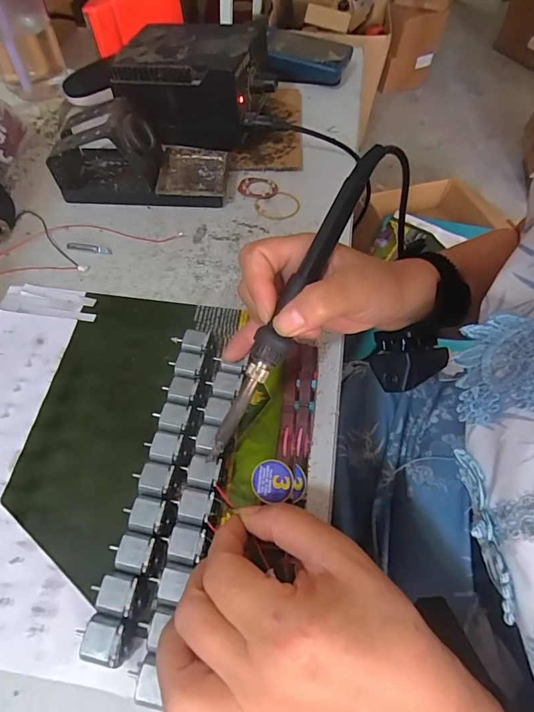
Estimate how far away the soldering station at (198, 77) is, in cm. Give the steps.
Endpoints: (110, 66), (265, 66)
Physical size ~ 17.0 cm
Size in pixels = 265 - 110 = 155 px
Focal length ~ 420 px
Distance from the camera = focal length * physical size / size in pixels = 420 * 17.0 / 155 = 46.1 cm
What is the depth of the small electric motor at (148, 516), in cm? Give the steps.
Endpoints: (130, 511), (173, 521)
Physical size ~ 2.5 cm
Size in pixels = sqrt((173 - 130)**2 + (521 - 511)**2) = 44 px
Distance from the camera = focal length * physical size / size in pixels = 420 * 2.5 / 44 = 23.9 cm
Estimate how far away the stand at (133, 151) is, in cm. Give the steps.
Endpoints: (47, 158), (227, 164)
Physical size ~ 17.7 cm
Size in pixels = sqrt((227 - 47)**2 + (164 - 158)**2) = 180 px
Distance from the camera = focal length * physical size / size in pixels = 420 * 17.7 / 180 = 41.3 cm
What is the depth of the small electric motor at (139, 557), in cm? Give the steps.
Endpoints: (116, 551), (164, 560)
Physical size ~ 2.7 cm
Size in pixels = sqrt((164 - 116)**2 + (560 - 551)**2) = 49 px
Distance from the camera = focal length * physical size / size in pixels = 420 * 2.7 / 49 = 23.1 cm
